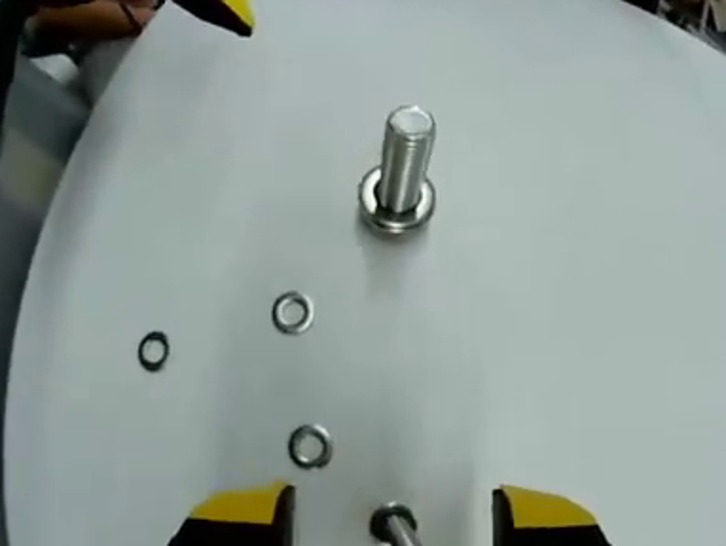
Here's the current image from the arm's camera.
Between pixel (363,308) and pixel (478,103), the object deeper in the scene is pixel (478,103).
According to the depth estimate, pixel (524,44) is 27.0 cm from the camera.
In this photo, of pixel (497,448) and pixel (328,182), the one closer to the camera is pixel (497,448).
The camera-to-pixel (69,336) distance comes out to 17.1 cm.
